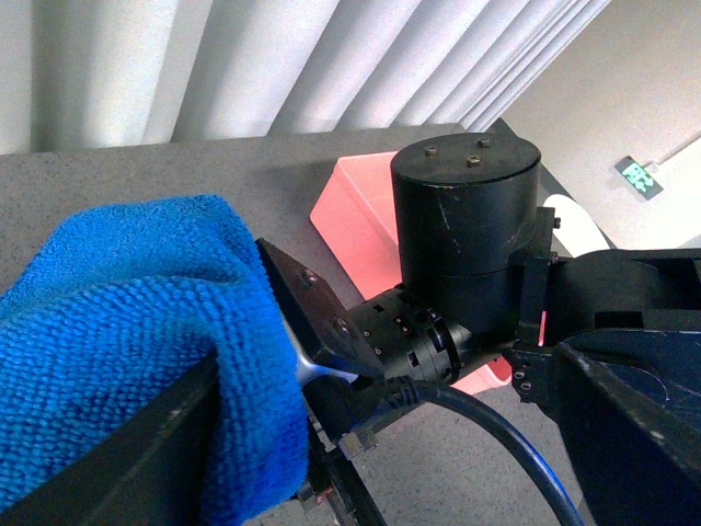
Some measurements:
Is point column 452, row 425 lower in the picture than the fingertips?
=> yes
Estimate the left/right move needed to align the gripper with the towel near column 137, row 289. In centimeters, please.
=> left 5.3 centimeters
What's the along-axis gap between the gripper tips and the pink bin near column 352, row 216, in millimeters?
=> about 402 millimeters
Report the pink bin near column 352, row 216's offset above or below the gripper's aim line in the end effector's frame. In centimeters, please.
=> down 13.5 centimeters
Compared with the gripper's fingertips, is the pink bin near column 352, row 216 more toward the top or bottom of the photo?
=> top
